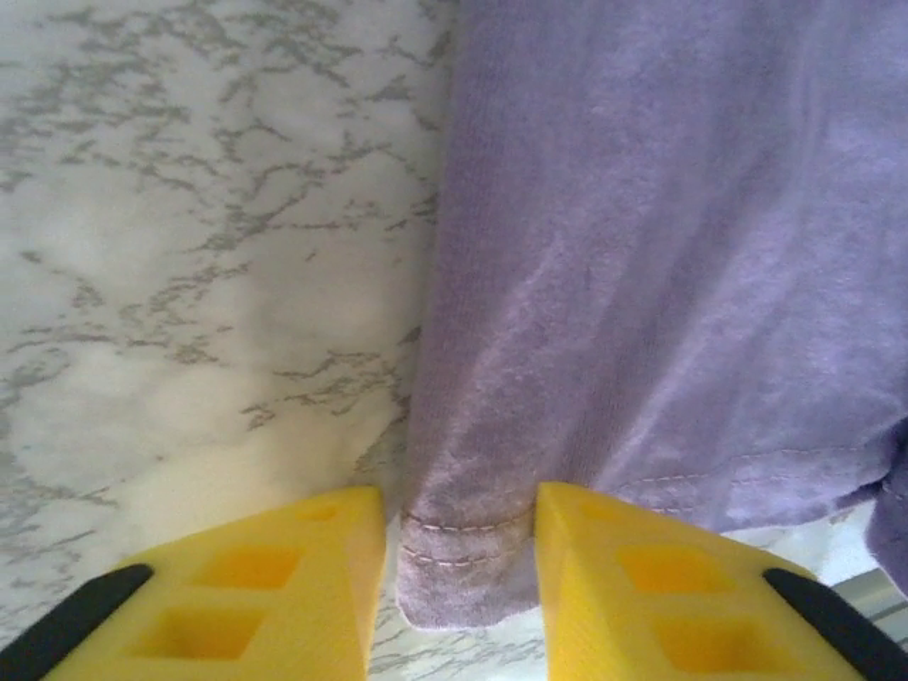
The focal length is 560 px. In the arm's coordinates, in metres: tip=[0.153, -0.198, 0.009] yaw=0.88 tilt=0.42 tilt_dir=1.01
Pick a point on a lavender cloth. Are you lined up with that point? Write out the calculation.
Lavender cloth: at (667, 327)
Spot straight below the gripper: (457, 511)
Gap right in the picture ≈ 0.034 m
Gap up in the picture ≈ 0.031 m
Picture right, in the arm's axes = (cos(yaw), sin(yaw)) = (cos(0.88), sin(0.88)) = (0.637, 0.771)
Picture up, in the arm's axes = (-sin(yaw), cos(yaw)) = (-0.771, 0.637)
Move = gap right × picture right + gap up × picture up = 0.034 × (0.637, 0.771) + 0.031 × (-0.771, 0.637) = (-0.002, 0.046) m
Goal = tip + move = (0.153, -0.198) + (-0.002, 0.046) = (0.151, -0.152) m
Length of the move = √((-0.002)² + 0.046²) = 0.046 m
Lined up (within 0.02 m)? 0.046 ≥ 0.02, so no
